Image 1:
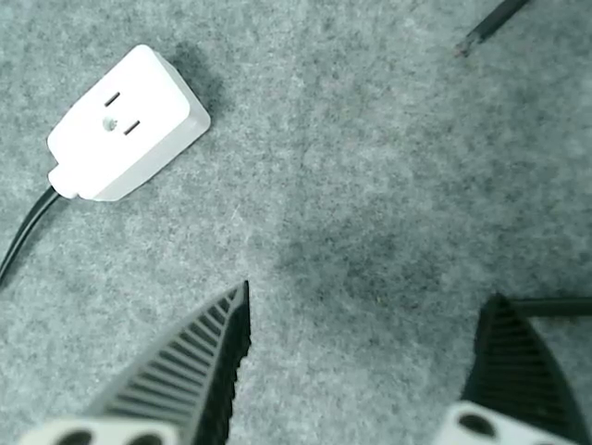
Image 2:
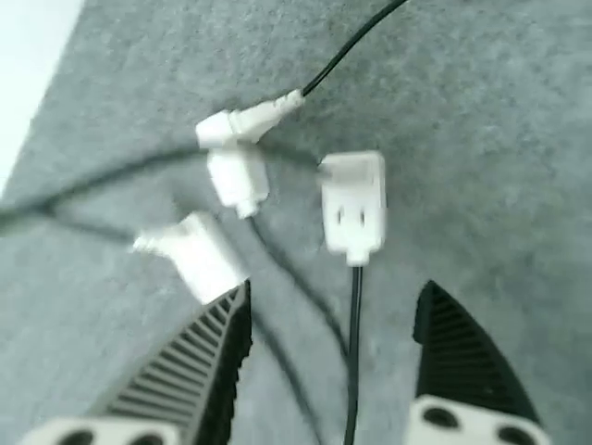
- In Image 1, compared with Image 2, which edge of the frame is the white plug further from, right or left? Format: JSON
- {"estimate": "right"}
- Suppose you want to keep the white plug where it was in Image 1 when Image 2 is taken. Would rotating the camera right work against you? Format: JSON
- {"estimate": "no"}
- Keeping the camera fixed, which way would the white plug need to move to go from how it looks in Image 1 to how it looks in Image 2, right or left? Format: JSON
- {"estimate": "right"}
